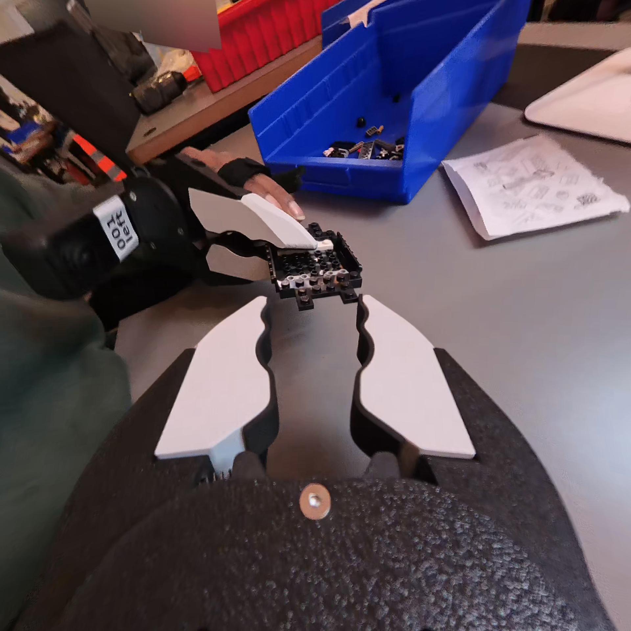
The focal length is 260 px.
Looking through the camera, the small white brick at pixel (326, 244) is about 18 centimetres away.
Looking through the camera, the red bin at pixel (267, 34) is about 59 centimetres away.
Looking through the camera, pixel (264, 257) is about 19 centimetres away.
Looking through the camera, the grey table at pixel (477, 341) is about 18 centimetres away.
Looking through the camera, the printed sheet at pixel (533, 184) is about 23 centimetres away.
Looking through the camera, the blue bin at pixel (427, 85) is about 20 centimetres away.
